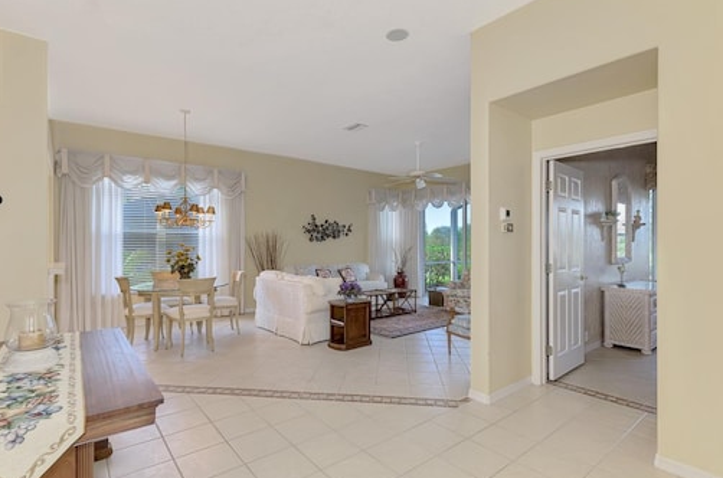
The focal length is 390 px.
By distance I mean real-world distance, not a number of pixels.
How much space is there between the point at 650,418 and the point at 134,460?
345 cm

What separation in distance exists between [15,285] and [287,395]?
2203 mm

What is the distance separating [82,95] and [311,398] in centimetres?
407

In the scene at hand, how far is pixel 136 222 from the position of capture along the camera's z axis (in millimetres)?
5922

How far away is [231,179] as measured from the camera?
6.61 m

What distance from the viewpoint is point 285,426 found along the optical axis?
271 centimetres

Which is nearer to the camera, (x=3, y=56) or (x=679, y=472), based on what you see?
(x=679, y=472)

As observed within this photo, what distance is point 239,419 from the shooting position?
2814mm

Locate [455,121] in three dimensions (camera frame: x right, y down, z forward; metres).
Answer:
(1.27, -1.59, 5.41)

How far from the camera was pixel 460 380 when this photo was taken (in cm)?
364

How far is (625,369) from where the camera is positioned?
156 inches

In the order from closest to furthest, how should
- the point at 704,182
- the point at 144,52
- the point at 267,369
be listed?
1. the point at 704,182
2. the point at 144,52
3. the point at 267,369

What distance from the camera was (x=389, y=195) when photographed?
29.6 ft

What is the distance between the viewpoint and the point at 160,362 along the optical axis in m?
4.11

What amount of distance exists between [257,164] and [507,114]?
4.89 meters

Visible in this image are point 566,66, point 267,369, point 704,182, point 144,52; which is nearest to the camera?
point 704,182

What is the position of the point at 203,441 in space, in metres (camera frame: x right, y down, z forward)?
(-1.03, 1.31, 2.51)

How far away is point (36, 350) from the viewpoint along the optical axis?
1.69m

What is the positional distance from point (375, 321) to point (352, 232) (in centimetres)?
278

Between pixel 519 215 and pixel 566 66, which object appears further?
pixel 519 215

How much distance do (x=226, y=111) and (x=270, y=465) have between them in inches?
159

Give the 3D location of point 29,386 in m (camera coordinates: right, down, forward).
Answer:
(-1.23, 0.55, 1.40)
